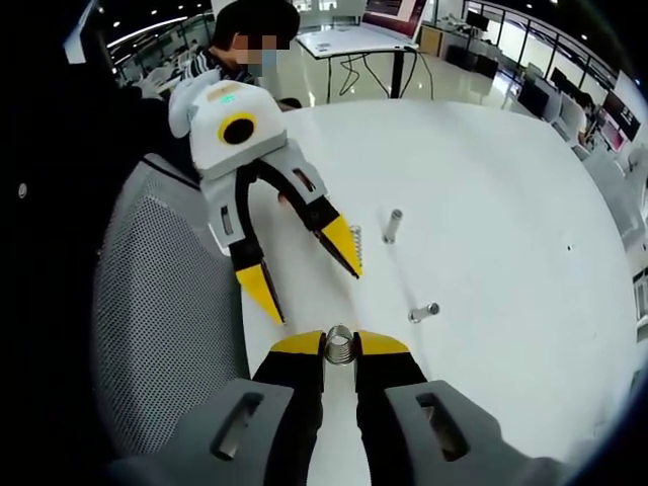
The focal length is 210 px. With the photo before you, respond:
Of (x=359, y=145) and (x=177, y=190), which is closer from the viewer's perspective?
(x=177, y=190)

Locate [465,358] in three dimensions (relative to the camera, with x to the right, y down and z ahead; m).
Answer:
(0.157, 0.142, 0.187)

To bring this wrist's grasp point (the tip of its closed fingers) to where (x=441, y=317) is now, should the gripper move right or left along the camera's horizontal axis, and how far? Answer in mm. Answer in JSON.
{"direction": "right", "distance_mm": 125}

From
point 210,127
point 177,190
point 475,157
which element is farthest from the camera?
point 475,157

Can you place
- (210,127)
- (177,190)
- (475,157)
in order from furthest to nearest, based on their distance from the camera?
(475,157) → (177,190) → (210,127)

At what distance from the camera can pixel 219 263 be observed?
25.3 centimetres

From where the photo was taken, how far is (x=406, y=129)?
1.260 feet

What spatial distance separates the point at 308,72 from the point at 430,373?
2.639 m

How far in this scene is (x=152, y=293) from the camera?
0.155 meters

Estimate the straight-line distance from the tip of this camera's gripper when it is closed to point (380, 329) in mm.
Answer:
111

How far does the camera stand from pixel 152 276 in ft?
0.528

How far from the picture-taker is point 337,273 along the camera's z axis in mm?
251

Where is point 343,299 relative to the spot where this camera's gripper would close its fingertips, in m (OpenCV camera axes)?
(0.009, 0.007, 0.111)

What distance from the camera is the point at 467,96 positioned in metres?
1.944

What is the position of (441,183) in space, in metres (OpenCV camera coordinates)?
(0.179, -0.089, 0.309)

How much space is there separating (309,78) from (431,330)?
8.483 feet

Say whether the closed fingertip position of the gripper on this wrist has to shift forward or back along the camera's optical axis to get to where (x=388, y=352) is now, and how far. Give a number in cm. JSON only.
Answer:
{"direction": "back", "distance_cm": 4.4}

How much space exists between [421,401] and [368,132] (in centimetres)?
42.6

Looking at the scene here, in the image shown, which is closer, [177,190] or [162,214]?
[162,214]

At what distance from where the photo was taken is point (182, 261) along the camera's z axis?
20.2 centimetres

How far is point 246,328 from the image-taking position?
225mm

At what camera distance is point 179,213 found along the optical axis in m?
0.209

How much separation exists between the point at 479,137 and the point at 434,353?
0.474 metres

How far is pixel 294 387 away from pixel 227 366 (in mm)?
213

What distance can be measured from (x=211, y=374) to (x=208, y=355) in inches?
0.88

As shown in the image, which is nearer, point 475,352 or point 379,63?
point 475,352

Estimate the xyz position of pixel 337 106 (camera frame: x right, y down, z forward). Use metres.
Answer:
(0.013, -0.311, 0.439)
